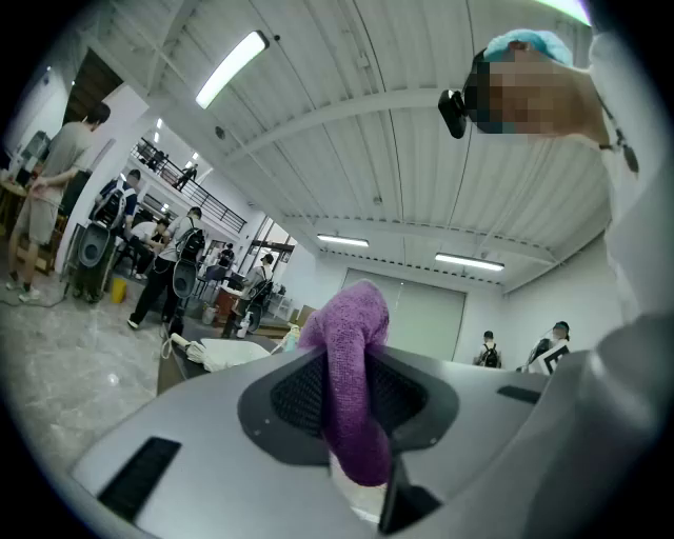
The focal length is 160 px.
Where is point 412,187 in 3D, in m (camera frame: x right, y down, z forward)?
(0.947, -1.056, 1.839)

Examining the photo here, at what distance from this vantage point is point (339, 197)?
2529 millimetres

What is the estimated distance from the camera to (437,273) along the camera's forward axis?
12.915ft

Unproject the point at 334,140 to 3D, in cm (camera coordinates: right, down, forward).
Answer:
(-5.9, -148.2, 154.4)

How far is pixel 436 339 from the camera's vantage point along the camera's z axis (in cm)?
353.2

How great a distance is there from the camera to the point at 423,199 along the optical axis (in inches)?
76.27

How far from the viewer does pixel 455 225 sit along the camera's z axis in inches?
83.83

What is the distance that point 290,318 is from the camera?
476.2cm

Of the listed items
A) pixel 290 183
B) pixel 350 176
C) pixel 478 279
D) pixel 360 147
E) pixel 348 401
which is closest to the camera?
pixel 348 401

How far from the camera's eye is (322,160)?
6.195 feet

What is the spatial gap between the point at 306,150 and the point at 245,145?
0.90 m

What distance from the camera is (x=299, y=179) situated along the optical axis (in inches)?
93.62

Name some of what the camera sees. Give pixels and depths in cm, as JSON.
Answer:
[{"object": "cloth", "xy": [353, 368], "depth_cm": 9.0}]

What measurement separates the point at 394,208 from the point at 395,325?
3.02 m

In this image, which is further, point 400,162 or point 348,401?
point 400,162

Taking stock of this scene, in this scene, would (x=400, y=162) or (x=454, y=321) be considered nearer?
(x=400, y=162)

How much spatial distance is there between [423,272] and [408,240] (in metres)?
1.54

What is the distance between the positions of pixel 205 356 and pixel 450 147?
2.33m
